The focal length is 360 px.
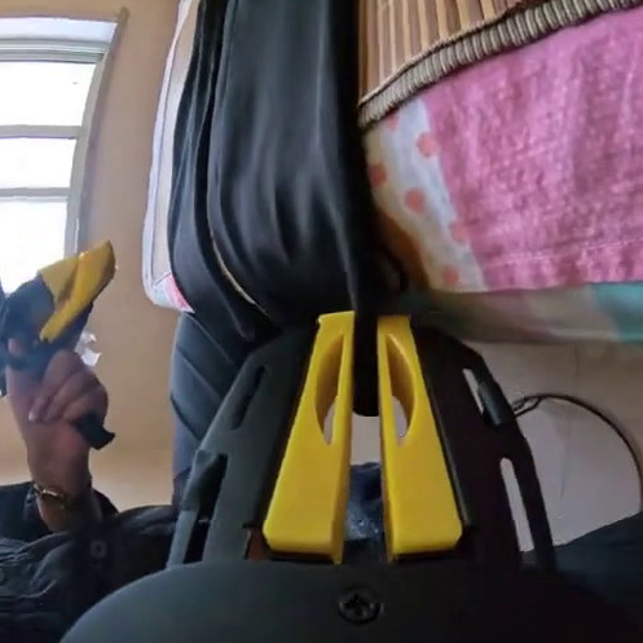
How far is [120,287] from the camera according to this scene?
66.84 inches

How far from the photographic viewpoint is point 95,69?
1.609 metres

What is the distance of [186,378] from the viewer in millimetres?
579

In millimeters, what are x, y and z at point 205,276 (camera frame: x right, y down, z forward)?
(-147, -57, 443)

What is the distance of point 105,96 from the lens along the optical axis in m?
1.508

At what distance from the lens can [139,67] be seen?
154.7 centimetres

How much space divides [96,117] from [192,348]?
1.732 m

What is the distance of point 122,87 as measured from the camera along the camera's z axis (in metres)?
1.534

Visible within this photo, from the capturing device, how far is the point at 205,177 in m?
0.409

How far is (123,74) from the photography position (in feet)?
4.988

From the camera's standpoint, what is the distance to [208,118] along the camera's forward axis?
0.409m

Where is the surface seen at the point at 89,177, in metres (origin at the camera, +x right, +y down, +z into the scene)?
(-1.190, -0.720, 1.558)

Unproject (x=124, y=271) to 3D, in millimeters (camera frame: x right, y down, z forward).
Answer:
(-1006, -256, 1696)
